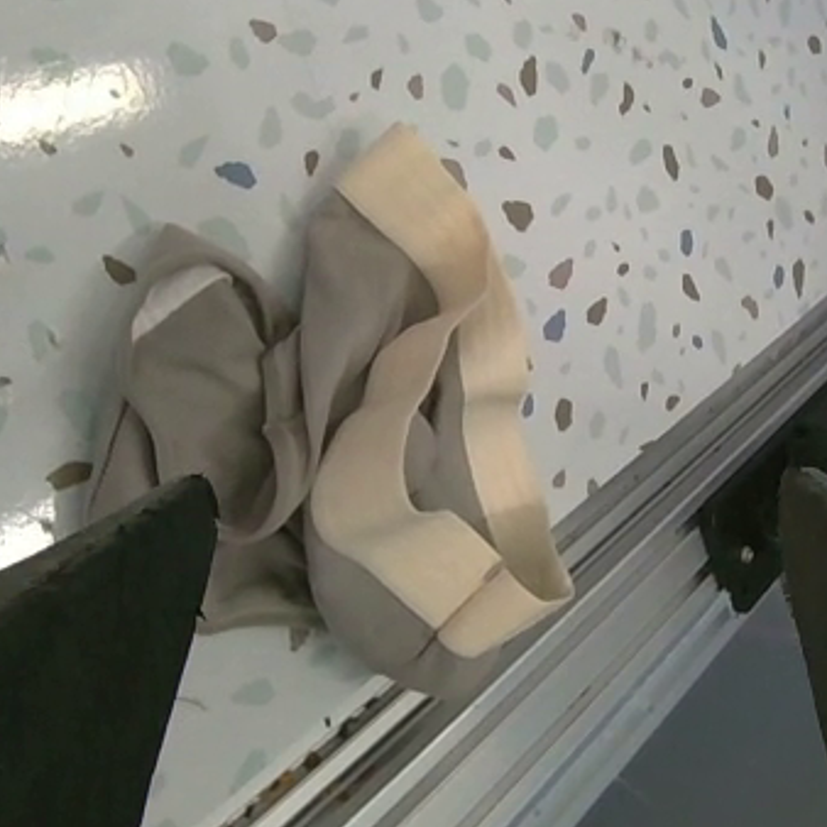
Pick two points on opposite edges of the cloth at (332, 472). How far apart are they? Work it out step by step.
Actual span ≈ 16.8 cm
Edge pixels: (241, 261), (427, 690)
Span in the image = sqrt((427 - 241)^2 + (690 - 261)^2) = 468 px
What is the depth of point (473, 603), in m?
0.34
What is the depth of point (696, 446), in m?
0.54
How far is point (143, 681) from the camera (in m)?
0.12
